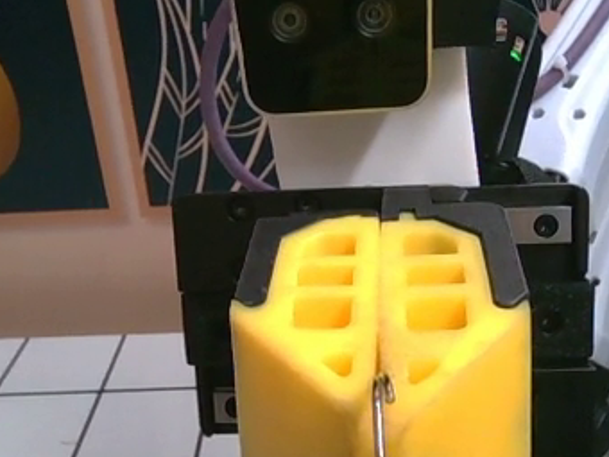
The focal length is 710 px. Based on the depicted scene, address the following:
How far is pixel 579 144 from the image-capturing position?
319 millimetres

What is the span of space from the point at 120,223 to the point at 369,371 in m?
0.68

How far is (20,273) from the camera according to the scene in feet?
2.53

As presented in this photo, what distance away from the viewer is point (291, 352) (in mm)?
108

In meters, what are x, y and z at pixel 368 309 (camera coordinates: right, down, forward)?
(0.011, 0.013, 0.117)

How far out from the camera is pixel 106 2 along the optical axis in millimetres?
661

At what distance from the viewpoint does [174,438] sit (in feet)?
1.89

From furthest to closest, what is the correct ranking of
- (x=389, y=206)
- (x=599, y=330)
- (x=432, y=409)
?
(x=599, y=330) → (x=389, y=206) → (x=432, y=409)

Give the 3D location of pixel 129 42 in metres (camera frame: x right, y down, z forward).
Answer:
(-0.161, -0.171, 0.675)

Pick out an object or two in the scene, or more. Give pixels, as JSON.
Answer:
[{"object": "keyring", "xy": [384, 450]}]

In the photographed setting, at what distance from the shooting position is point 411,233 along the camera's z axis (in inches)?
5.54

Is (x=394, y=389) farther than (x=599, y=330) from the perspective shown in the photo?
No

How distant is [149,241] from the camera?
755 mm

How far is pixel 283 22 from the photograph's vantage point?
154 mm

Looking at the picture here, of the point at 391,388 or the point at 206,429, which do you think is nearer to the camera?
the point at 391,388

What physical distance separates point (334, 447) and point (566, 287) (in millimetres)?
94

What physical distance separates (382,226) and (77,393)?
22.15 inches

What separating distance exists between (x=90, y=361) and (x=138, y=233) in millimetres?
144
